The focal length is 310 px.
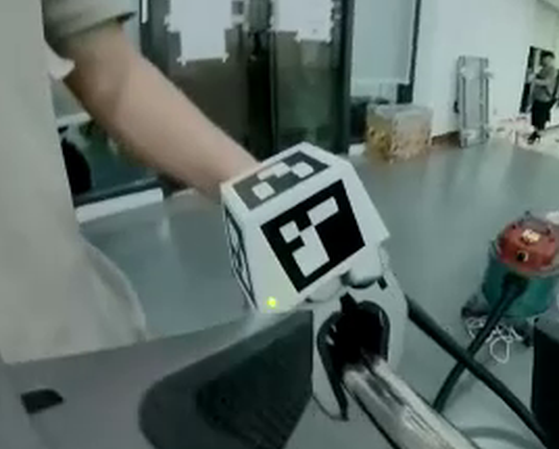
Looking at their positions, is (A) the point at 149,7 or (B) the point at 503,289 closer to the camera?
(B) the point at 503,289

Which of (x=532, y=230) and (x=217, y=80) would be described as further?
(x=217, y=80)

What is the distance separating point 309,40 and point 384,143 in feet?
3.94

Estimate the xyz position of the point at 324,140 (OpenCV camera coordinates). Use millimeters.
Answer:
(413, -822, 3103)

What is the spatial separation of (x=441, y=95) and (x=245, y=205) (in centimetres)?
365.3

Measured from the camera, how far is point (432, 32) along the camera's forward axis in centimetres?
263.6

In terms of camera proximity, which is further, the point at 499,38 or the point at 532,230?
the point at 499,38

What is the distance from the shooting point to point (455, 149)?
319.1cm

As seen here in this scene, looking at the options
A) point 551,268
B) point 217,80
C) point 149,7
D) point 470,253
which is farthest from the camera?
point 217,80

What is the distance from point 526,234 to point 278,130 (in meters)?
2.32

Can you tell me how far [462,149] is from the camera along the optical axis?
3180 millimetres

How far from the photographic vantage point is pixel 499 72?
3242mm

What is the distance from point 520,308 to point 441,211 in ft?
3.73

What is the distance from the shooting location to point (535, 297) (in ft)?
3.17

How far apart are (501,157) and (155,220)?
3.41 m

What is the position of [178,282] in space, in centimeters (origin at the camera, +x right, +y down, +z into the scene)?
(-53.3, 30.5, 178.8)

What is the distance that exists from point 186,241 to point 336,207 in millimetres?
2042

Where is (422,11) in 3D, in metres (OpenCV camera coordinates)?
(1.349, -2.281, 2.654)

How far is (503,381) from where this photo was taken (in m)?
0.93

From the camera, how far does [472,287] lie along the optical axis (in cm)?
137.3

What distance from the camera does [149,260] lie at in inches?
78.51

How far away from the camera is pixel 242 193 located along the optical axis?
7.81 inches

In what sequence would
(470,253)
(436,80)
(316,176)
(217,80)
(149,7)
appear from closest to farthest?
(316,176) < (470,253) < (149,7) < (217,80) < (436,80)
